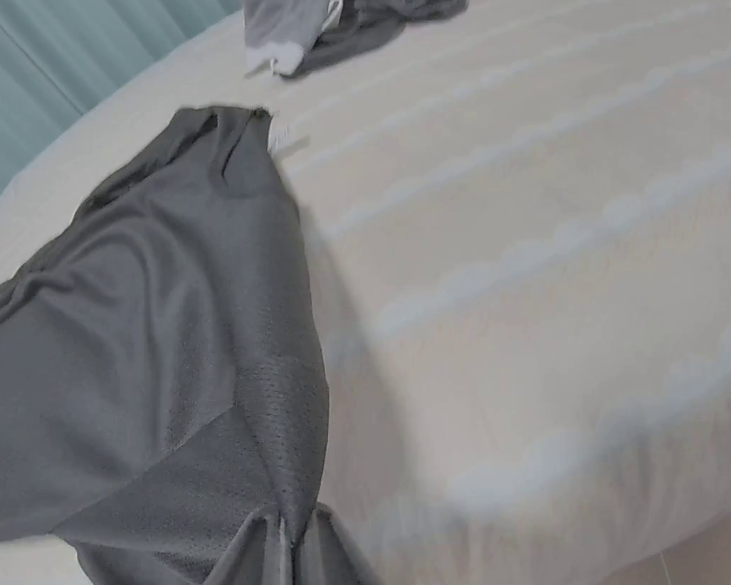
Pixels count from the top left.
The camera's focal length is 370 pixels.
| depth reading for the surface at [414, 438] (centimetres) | 13.2 |
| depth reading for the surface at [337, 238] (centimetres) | 20.5 |
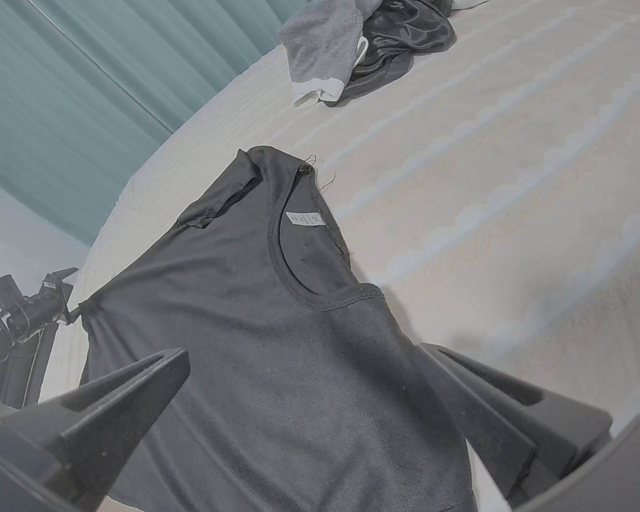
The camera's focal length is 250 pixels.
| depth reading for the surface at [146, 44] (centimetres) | 90.1 |
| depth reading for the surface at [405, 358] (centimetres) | 12.8 |
